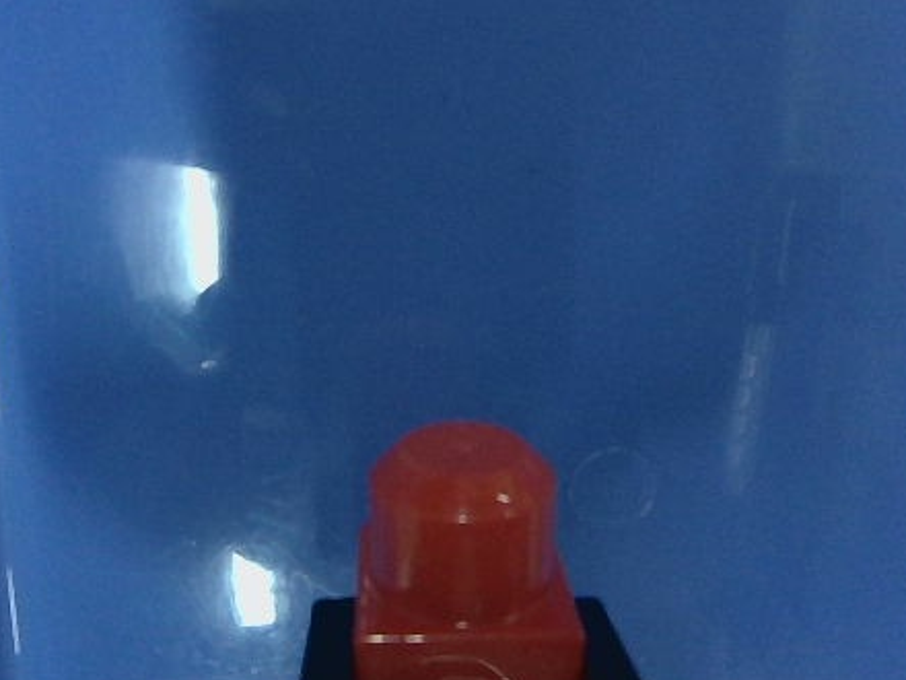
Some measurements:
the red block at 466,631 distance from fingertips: 36 millimeters
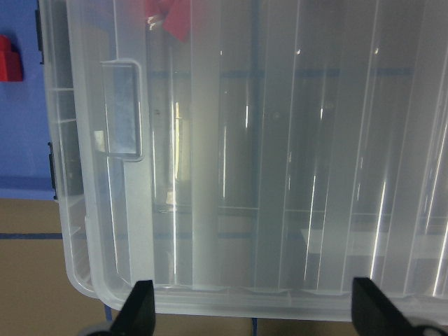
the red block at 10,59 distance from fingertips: 431 millimeters
